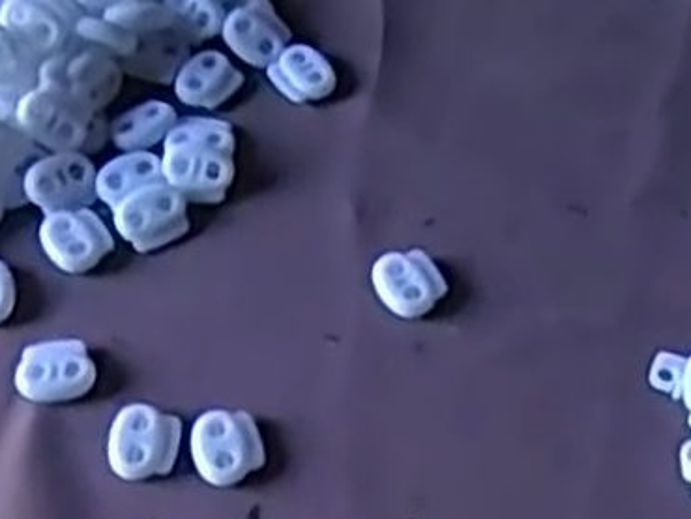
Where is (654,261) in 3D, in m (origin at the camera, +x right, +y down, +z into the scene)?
(0.096, 0.001, 0.428)

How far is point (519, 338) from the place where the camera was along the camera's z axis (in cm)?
41.5

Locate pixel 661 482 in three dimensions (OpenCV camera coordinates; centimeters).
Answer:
(9.0, 6.3, 39.0)

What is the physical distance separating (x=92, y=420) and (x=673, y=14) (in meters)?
0.241

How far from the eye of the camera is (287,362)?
1.353 ft

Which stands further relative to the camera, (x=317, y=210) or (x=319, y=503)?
(x=317, y=210)

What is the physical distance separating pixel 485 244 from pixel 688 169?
0.073 meters

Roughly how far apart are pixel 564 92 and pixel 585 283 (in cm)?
7.5

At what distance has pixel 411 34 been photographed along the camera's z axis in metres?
0.477

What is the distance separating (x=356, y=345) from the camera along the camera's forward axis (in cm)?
41.5

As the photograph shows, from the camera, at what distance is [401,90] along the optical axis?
0.465 metres

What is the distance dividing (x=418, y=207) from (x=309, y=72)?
63mm

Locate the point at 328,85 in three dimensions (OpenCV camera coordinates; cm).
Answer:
(-0.5, -5.8, 46.4)

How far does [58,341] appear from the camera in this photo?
416mm

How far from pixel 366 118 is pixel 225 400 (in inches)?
4.36

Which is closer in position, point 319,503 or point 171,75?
point 319,503

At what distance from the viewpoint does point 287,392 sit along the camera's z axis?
408mm

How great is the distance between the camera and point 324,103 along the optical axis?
46.3 centimetres

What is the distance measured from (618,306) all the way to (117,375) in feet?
0.497

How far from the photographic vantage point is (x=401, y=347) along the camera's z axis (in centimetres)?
41.4
